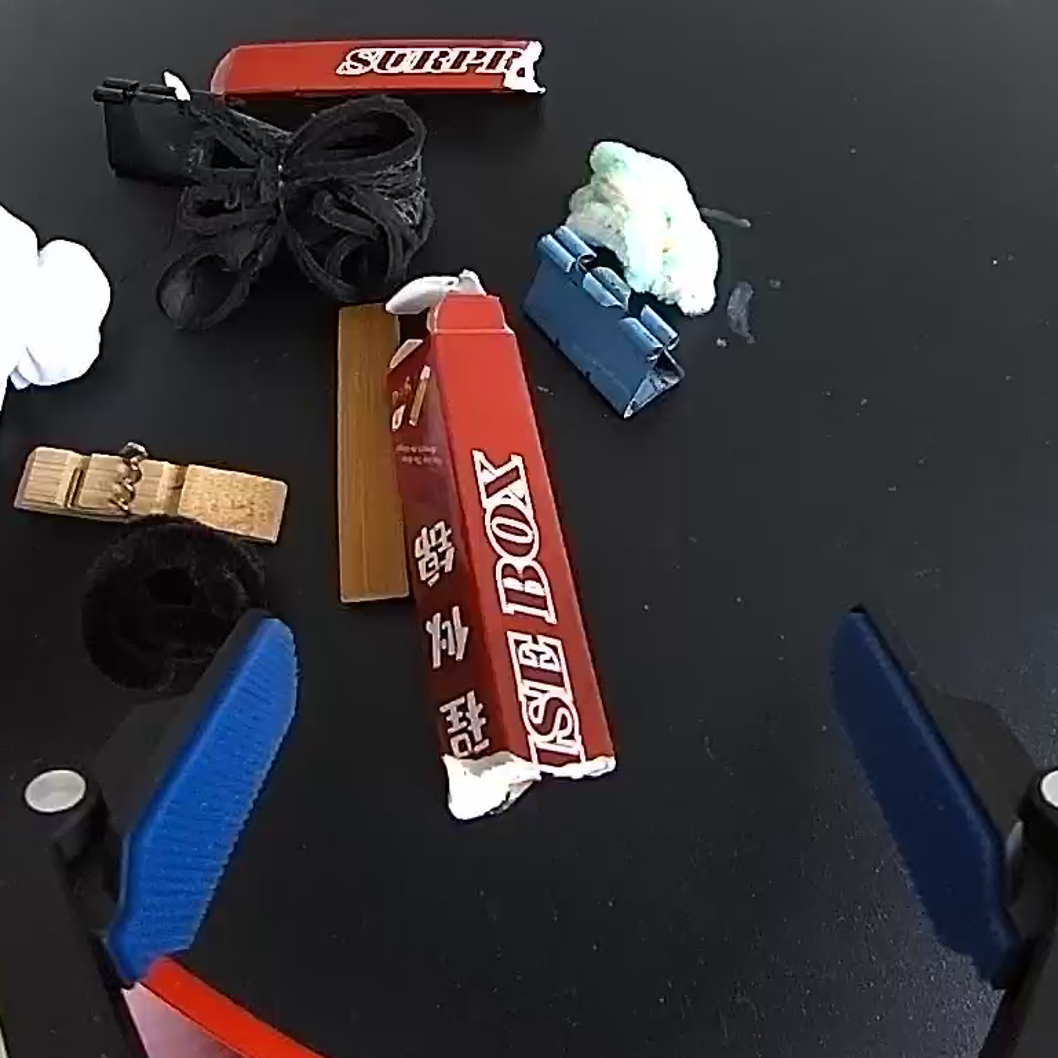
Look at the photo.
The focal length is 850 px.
If some code reports x(the black fuzzy ball near (174, 601)) > x(the wooden strip near (367, 463)) for this photo, which way across the image, right or left, does its x-axis run?
Answer: left
If something were placed exactly halfway between the wooden strip near (367, 463) and the black fuzzy ball near (174, 601), would it appear to the left of the wooden strip near (367, 463)?
Answer: yes
To grab the wooden clothespin near (153, 491) from the side while staying clear of the blue clip near (608, 325), approach from its left or right side, camera's view?
Answer: left
If the image were flipped left-to-right, on which side of the wooden clothespin near (153, 491) would the blue clip near (608, 325) be, left or right?
Answer: left
